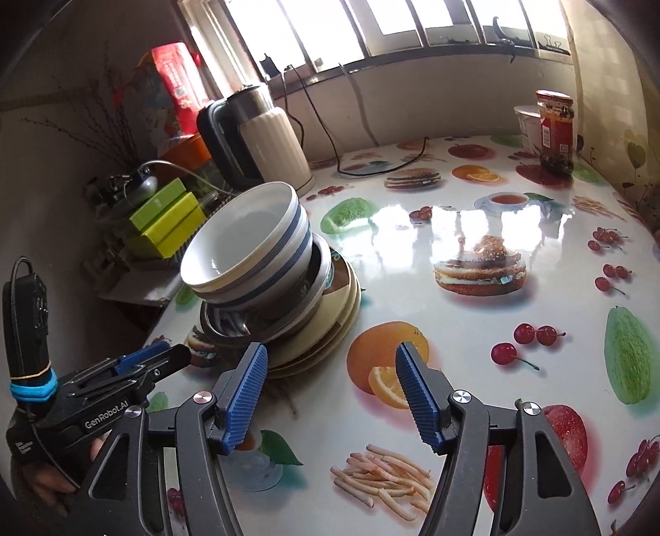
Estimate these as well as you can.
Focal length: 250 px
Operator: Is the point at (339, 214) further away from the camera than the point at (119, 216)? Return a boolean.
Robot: False
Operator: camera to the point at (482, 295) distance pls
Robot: 188 mm.
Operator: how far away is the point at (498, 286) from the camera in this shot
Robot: 187 mm.
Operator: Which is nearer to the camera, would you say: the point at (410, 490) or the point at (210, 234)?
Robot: The point at (410, 490).
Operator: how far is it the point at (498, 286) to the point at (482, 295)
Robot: 19 mm.
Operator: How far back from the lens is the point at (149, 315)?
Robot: 830 mm.
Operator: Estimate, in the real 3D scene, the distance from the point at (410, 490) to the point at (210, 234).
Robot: 256 mm.
